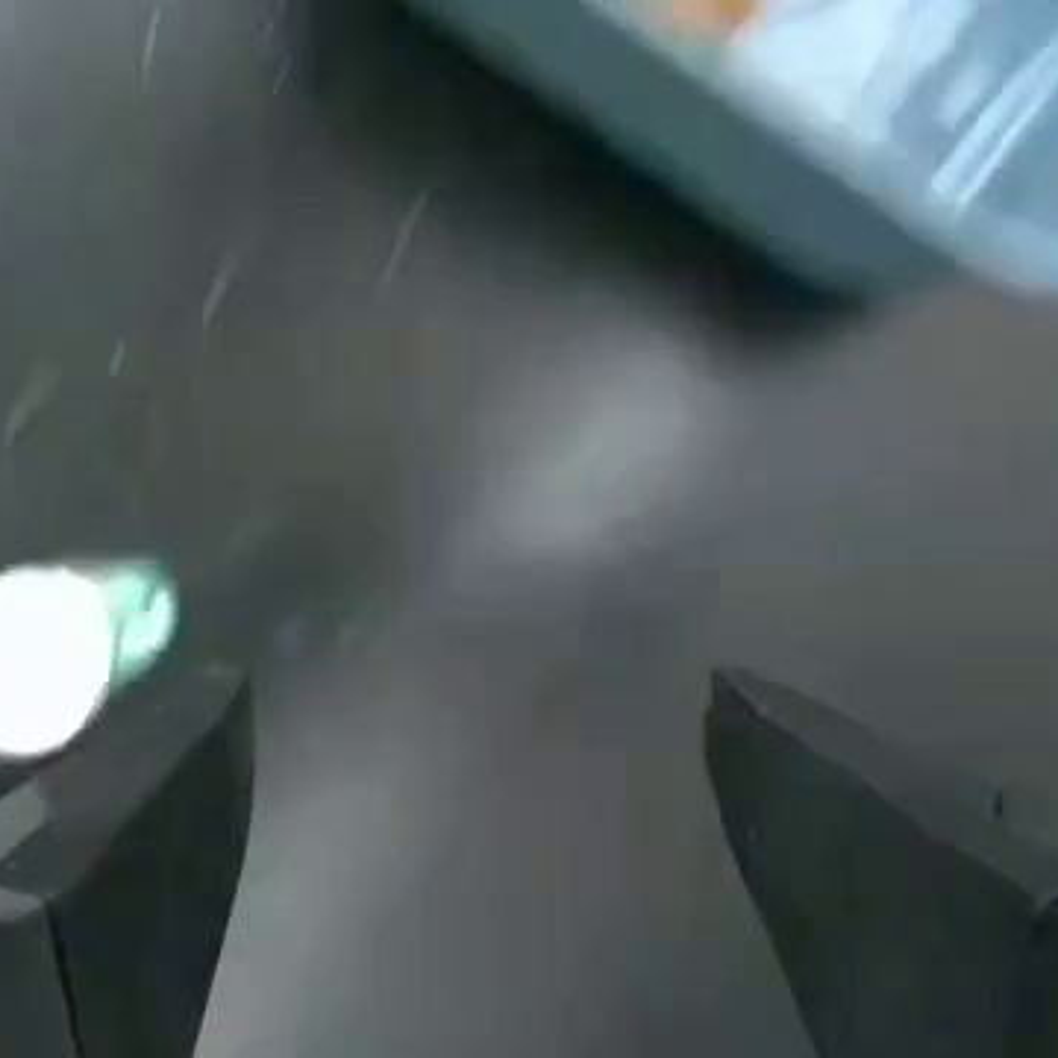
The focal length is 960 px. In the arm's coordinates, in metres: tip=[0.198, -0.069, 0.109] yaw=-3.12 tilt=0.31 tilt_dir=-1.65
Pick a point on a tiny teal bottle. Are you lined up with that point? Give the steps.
Tiny teal bottle: at (39, 653)
Where the gripper would land: (429, 603)
Error right in the image ≈ -0.071 m
Error up in the image ≈ -0.002 m
Image right, in the arm's axes = (cos(yaw), sin(yaw)) = (cos(-3.12), sin(-3.12)) = (-1.000, -0.022)
Image up, in the arm's axes = (-sin(yaw), cos(yaw)) = (0.022, -1.000)
Move = error right × image right + error up × image up = -0.071 × (-1.000, -0.022) + (-0.002) × (0.022, -1.000) = (0.071, 0.004) m
New position = tip + move = (0.198, -0.069) + (0.071, 0.004) = (0.269, -0.065) m
Distance to move = √(0.071² + 0.004²) = 0.071 m
Lined up (within 0.02 m)? 0.071 ≥ 0.02, so no
